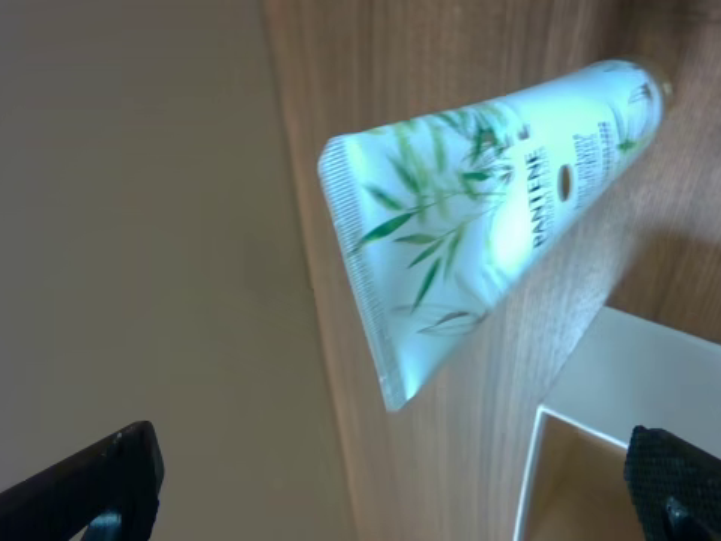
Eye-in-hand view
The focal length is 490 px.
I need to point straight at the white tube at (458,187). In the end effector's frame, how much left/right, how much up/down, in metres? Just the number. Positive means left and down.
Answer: -0.014, -0.037
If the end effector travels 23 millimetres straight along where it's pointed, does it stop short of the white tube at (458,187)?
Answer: yes
